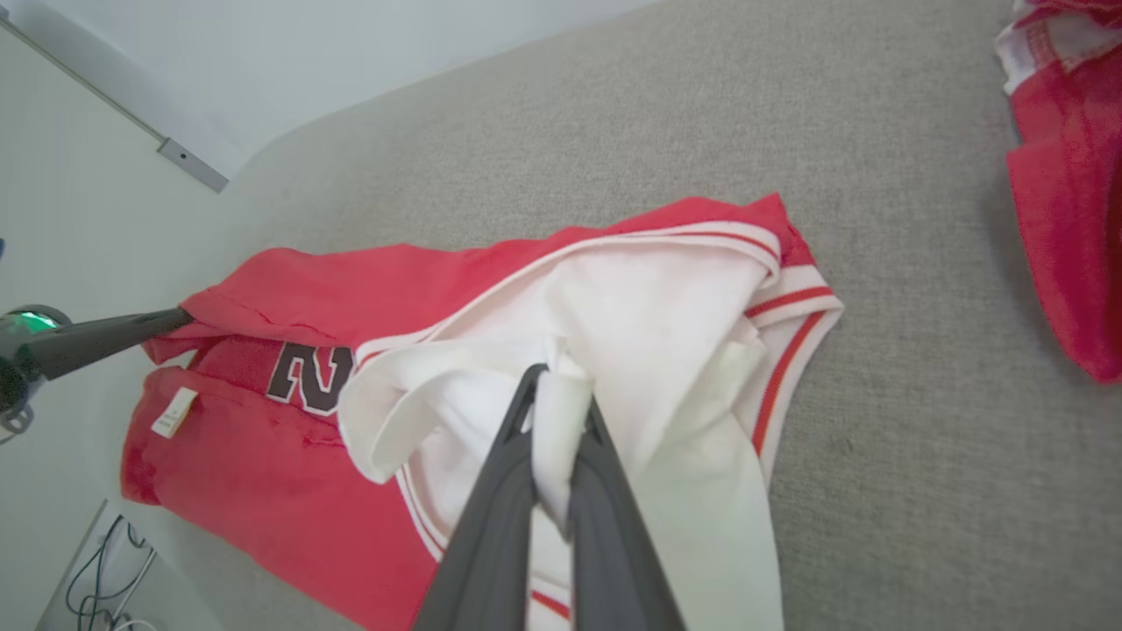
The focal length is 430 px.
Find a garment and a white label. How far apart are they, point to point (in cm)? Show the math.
Garment: at (255, 470), depth ≈ 21.9 cm
White label: at (165, 426), depth ≈ 26.4 cm
Offset across the image ≈ 9.4 cm
Depth offset = 26.4 − 21.9 = 4.5 cm
Distance = √(offset across the image² + depth offset²) = √(9.4² + 4.5²) = 10.4 cm
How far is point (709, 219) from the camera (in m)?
0.140
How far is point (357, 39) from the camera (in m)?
0.731
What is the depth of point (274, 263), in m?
0.262
